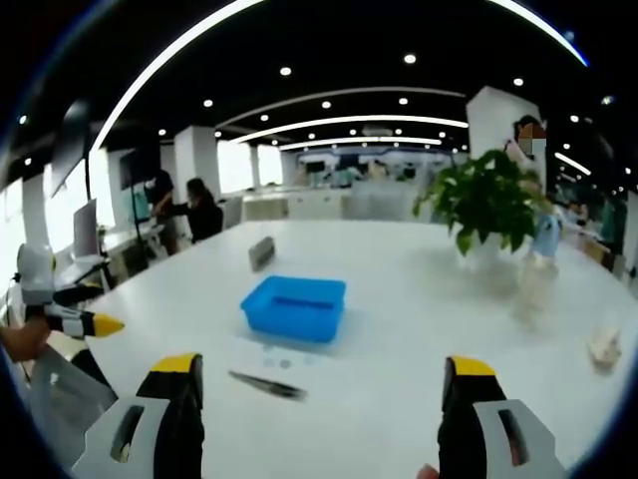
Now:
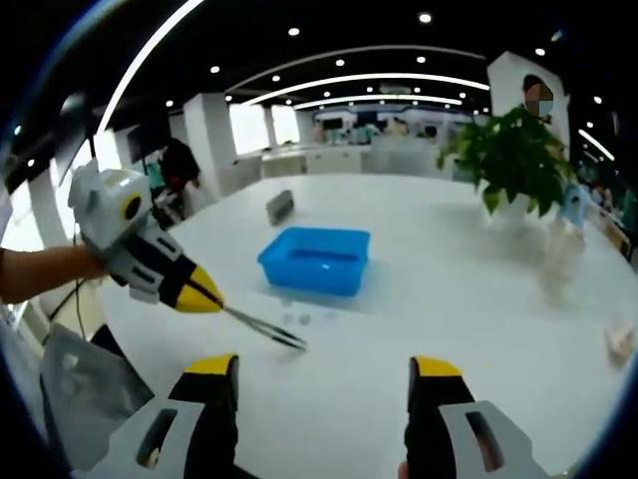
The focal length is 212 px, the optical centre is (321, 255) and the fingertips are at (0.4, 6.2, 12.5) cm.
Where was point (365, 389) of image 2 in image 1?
[344, 428]
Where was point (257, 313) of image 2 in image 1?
[239, 357]
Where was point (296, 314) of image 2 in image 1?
[277, 359]
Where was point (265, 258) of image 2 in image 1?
[247, 305]
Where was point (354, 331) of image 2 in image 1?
[331, 375]
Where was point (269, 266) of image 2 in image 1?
[251, 313]
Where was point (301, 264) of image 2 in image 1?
[281, 311]
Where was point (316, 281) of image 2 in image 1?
[295, 328]
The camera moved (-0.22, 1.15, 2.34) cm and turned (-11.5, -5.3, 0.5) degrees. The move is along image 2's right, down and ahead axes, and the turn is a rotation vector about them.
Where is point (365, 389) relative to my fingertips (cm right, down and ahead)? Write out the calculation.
Same point in image 1: (344, 428)
Lens distortion: too large to triangulate
Depth by eye ~ 19.0 cm
Right of the camera ~ 4.6 cm
Down from the camera ~ 14.3 cm
From the fingertips = (right, down, depth) - fingertips = (4.6, 14.3, 19.0) - (0.4, 6.2, 12.5) = (4.2, 8.1, 6.5) cm
Between the fingers? no
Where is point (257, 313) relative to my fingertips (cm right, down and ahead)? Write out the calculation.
Same point in image 1: (239, 357)
Lens distortion: too large to triangulate
Depth by eye ~ 30.4 cm
Right of the camera ~ -9.7 cm
Down from the camera ~ 8.9 cm
From the fingertips = (right, down, depth) - fingertips = (-9.7, 8.9, 30.4) - (0.4, 6.2, 12.5) = (-10.1, 2.7, 17.9) cm
Between the fingers? no
